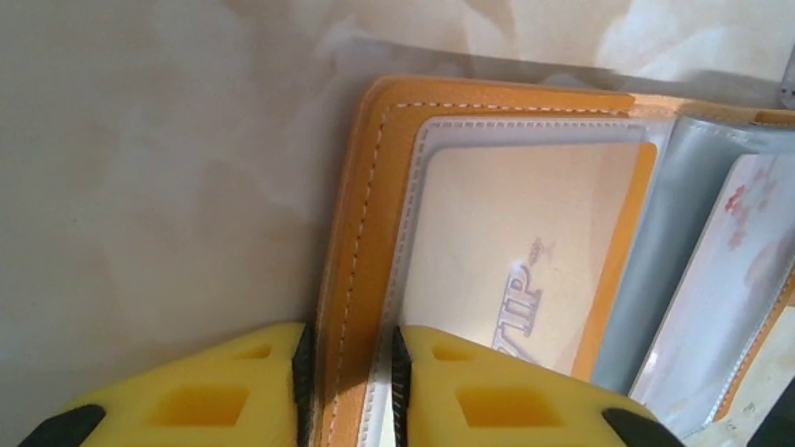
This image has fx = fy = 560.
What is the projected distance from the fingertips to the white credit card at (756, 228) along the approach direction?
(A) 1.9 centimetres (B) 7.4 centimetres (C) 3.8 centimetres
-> (C) 3.8 centimetres
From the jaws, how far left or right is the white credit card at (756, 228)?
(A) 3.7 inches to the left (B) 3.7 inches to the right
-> (B) 3.7 inches to the right
